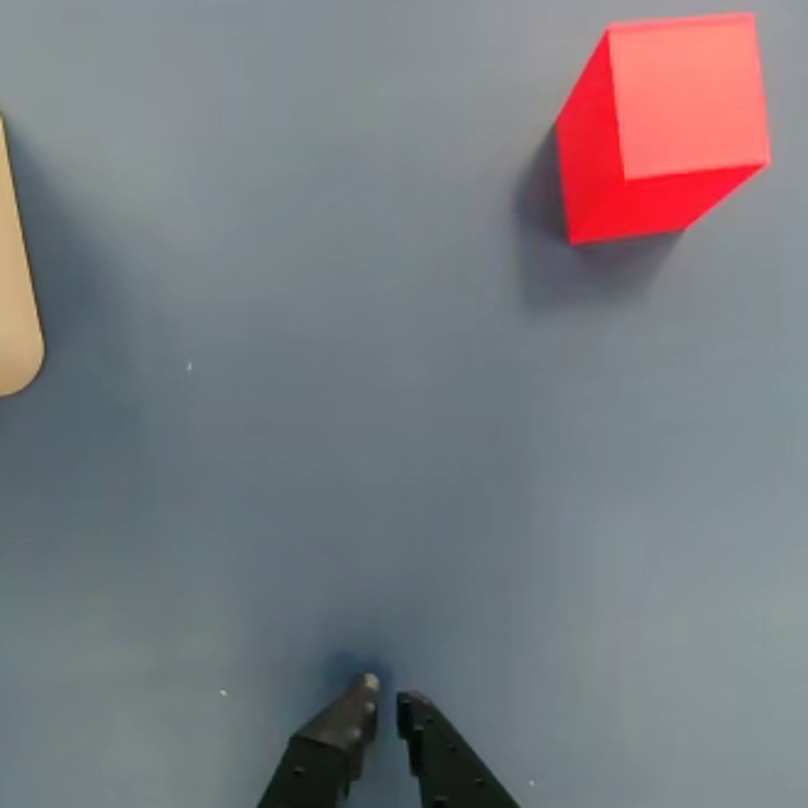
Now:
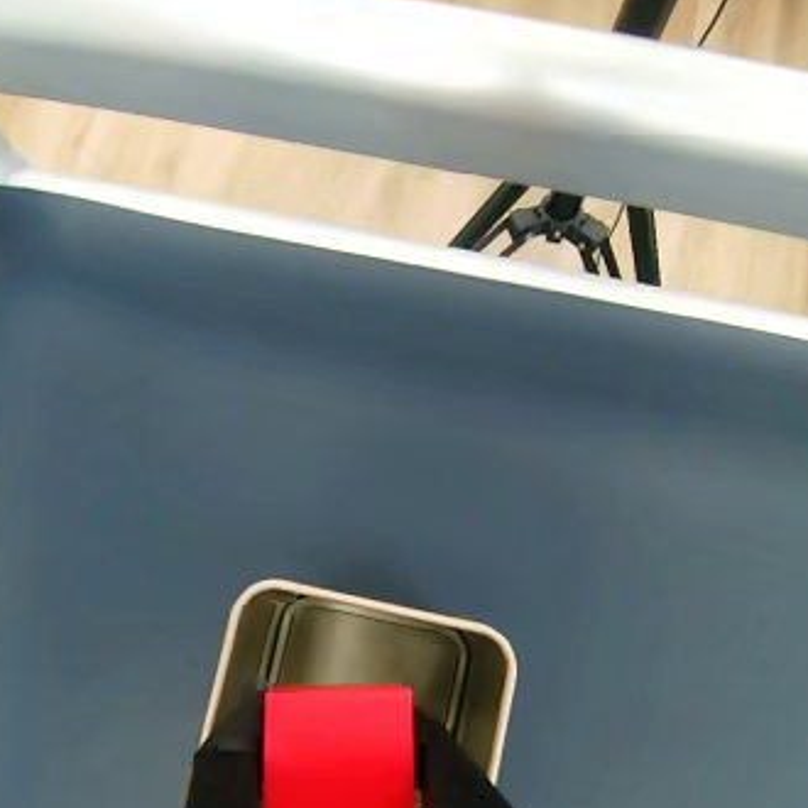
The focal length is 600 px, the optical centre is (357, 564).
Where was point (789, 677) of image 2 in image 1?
[492, 28]
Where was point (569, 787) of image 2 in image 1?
[230, 305]
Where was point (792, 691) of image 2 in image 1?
[502, 48]
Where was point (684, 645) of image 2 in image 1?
[328, 33]
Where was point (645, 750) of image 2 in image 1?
[321, 211]
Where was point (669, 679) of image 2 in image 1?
[322, 92]
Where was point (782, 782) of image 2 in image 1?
[527, 186]
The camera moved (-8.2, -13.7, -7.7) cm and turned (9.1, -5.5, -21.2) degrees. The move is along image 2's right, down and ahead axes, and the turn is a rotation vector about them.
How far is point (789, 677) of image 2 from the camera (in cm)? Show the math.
Match in image 1: (492, 28)
Lens distortion: small
With the camera's turn undone = (492, 28) rotated by (-9.1, 5.5, 21.2) degrees = (692, 246)
Parallax in y = 246 - 677 = -431 px
Pixels from centre = 246 - 564 = -318 px
Depth = (focal length · move down - pixels from centre · move ahead) / parallax = (600 · (-13.7) - (-318) · (-7.7)) / (-431) = (-8220 - 2448.6) / (-431) = -10668.6 / (-431) = 24.8 cm
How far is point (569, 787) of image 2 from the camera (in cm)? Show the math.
Match in image 1: (230, 305)
Lens distortion: small
With the camera's turn undone = (230, 305) rotated by (-9.1, 5.5, 21.2) degrees = (372, 396)
Parallax in y = 396 - 787 = -391 px
Pixels from centre = 396 - 564 = -168 px
Depth = (focal length · move down - pixels from centre · move ahead) / parallax = (600 · (-13.7) - (-168) · (-7.7)) / (-391) = (-8220 - 1293.6) / (-391) = -9513.6 / (-391) = 24.3 cm
